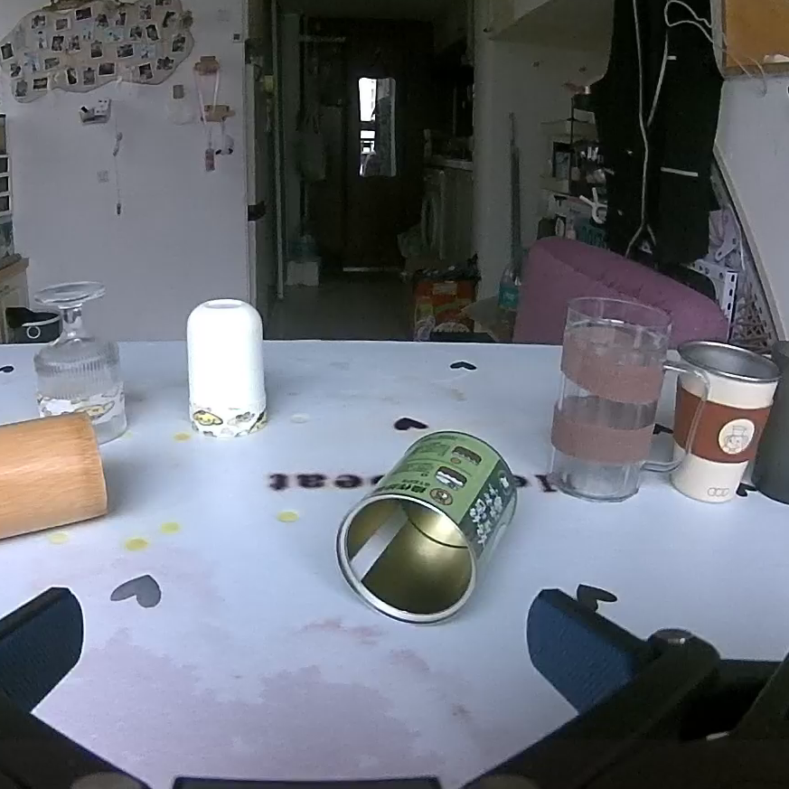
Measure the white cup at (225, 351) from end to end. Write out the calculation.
Physical size ≈ 10.6 cm
Endpoints: (224, 299), (228, 436)
Size in the image = sqrt((228 - 224)^2 + (436 - 299)^2) = 137 px
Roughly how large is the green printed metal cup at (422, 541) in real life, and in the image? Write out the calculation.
Physical size ≈ 10.1 cm
Endpoints: (367, 600), (501, 458)
Size in the image = sqrt((501 - 367)^2 + (600 - 458)^2) = 195 px
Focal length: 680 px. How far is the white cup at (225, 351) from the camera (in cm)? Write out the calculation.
Depth = focal length * physical size / size in the image = 680 * 10.6 / 137 = 52.6 cm
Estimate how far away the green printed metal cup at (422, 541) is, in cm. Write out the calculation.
Depth = focal length * physical size / size in the image = 680 * 10.1 / 195 = 35.2 cm
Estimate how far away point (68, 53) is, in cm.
242.4
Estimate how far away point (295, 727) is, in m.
0.27
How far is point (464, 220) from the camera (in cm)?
323.3
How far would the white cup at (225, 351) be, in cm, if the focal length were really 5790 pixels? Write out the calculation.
Depth = focal length * physical size / size in the image = 5790 * 10.6 / 137 = 448.0 cm
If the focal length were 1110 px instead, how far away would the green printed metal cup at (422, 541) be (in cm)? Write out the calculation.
Depth = focal length * physical size / size in the image = 1110 * 10.1 / 195 = 57.5 cm
